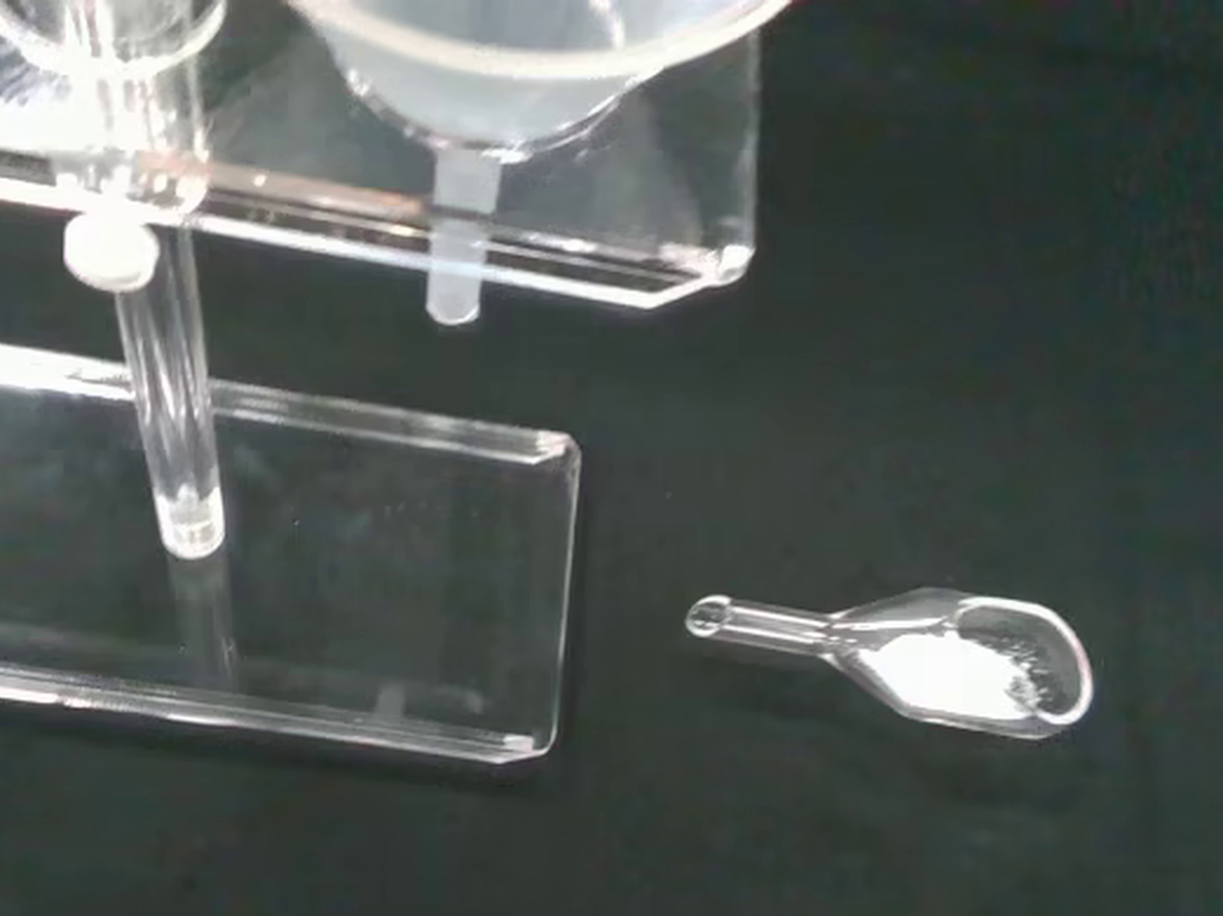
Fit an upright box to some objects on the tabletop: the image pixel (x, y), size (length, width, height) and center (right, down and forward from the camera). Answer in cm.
1. glass weighing scoop: [1010, 668], [10.2, 3.1, 2.1], [7.3, 5.1, 37.9] cm

